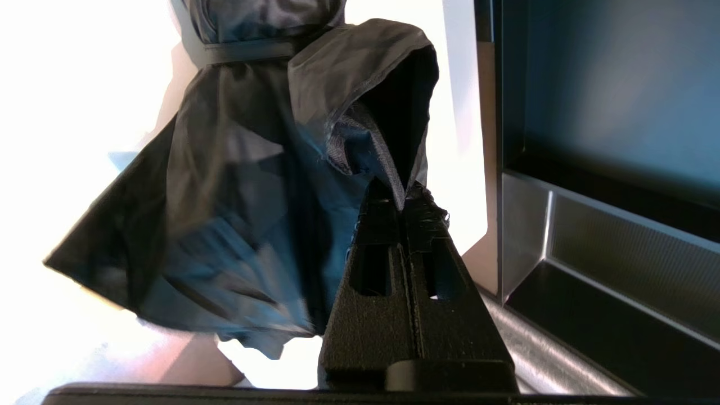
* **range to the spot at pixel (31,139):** 0.168 metres.
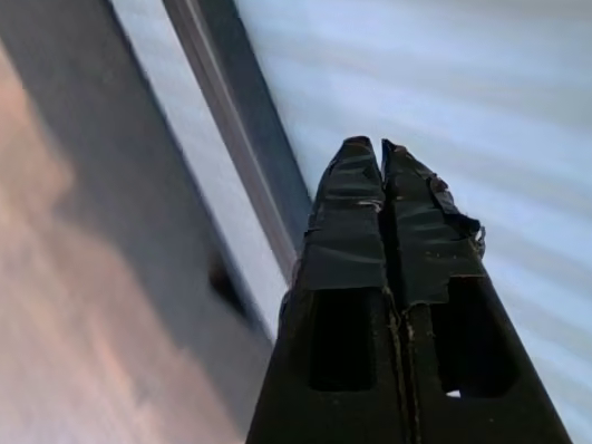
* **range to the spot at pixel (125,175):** 0.491 metres.
